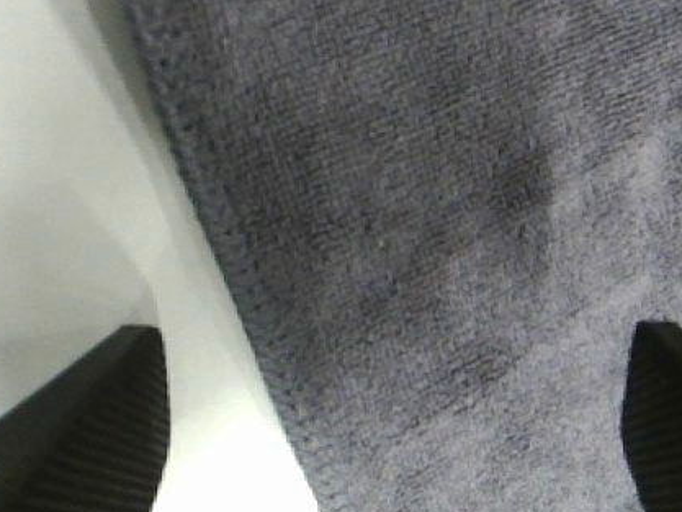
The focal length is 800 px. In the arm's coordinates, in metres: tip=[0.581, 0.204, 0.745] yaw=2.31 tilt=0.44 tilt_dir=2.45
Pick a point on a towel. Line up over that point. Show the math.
Towel: pixel (529, 141)
Going straight down, the gripper lands at: (346, 328)
Error right in the image ≈ 0.036 m
Error up in the image ≈ 0.029 m
Image right, in the arm's axes = (cos(yaw), sin(yaw)) = (cos(2.31), sin(2.31)) = (-0.674, 0.739)
Image up, in the arm's axes = (-sin(yaw), cos(yaw)) = (-0.739, -0.674)
Move = error right × image right + error up × image up = 0.036 × (-0.674, 0.739) + 0.029 × (-0.739, -0.674) = (-0.046, 0.007) m
Target = tip + move = (0.581, 0.204) + (-0.046, 0.007) = (0.535, 0.211) m
Length of the move = √((-0.046)² + 0.007²) = 0.047 m
Lined up before the move (within 0.02 m)? 0.047 ≥ 0.02, so no
